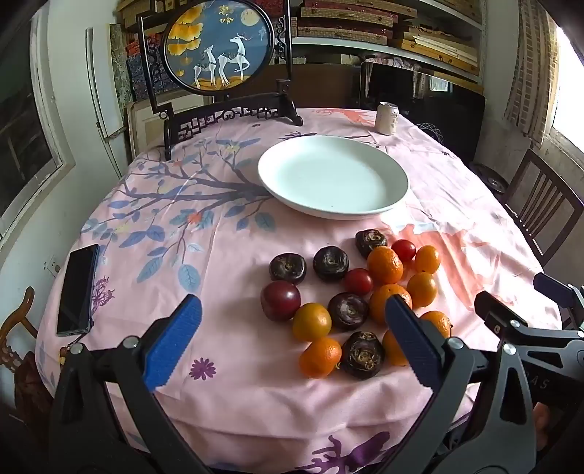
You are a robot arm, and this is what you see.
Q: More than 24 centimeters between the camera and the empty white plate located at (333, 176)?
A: yep
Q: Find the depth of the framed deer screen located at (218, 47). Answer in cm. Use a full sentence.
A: From the viewpoint of this photo, the framed deer screen located at (218, 47) is 41.1 centimeters away.
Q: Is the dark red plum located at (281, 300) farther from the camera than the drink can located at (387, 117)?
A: nope
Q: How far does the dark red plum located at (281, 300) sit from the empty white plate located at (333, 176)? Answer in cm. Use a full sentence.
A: Taking depth into account, the empty white plate located at (333, 176) and the dark red plum located at (281, 300) are 26.3 centimeters apart.
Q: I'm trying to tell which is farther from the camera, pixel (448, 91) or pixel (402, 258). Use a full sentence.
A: Out of pixel (448, 91) and pixel (402, 258), the one further from the camera is pixel (448, 91).
